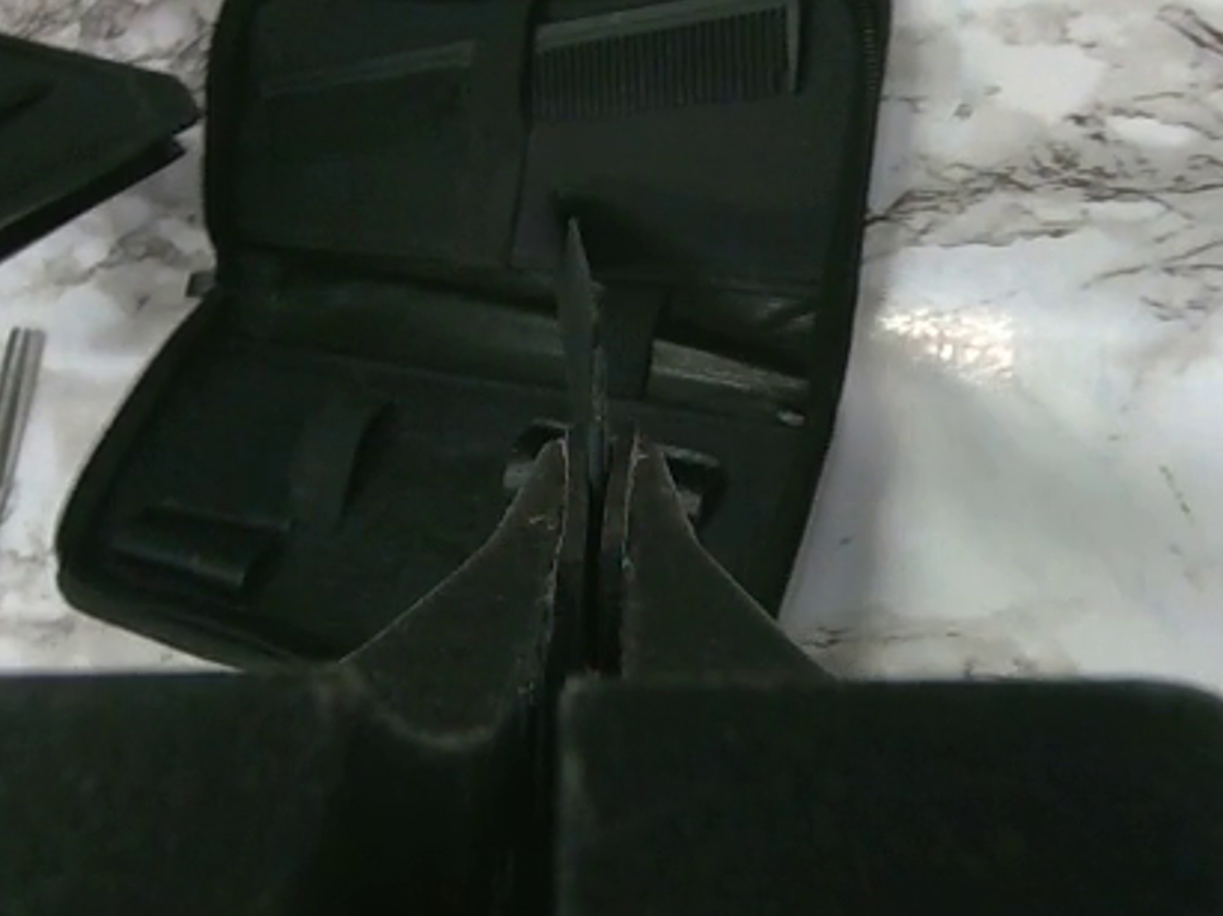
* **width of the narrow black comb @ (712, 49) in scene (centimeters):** 2.8
